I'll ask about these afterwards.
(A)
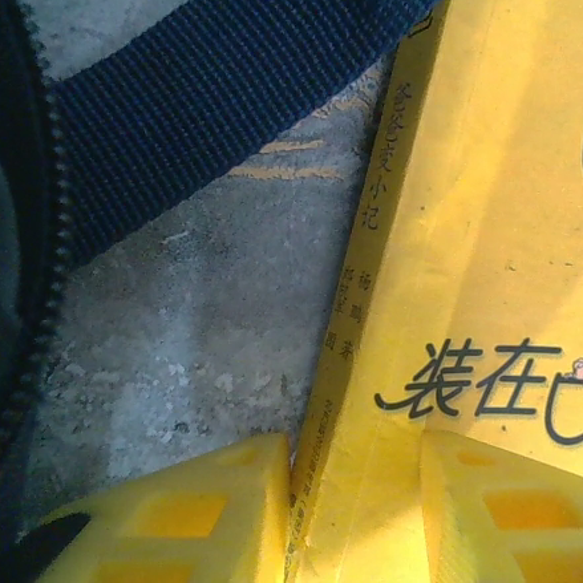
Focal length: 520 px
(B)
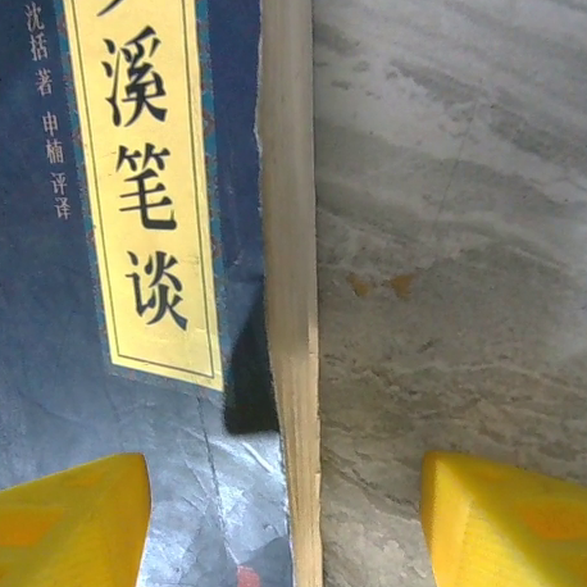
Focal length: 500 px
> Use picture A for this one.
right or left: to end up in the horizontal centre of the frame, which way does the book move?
left
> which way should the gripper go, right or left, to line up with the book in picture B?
left
